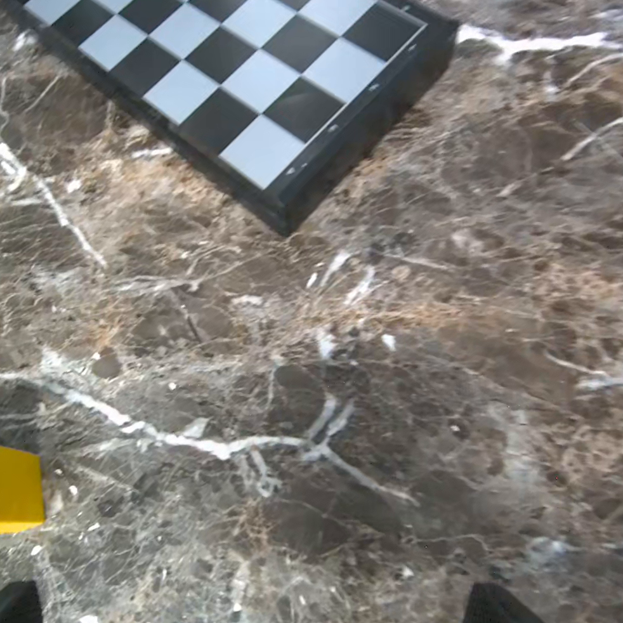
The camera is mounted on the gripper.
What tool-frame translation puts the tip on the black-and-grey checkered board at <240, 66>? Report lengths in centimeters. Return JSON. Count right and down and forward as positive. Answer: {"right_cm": -0.7, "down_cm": -11.7, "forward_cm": 22.3}
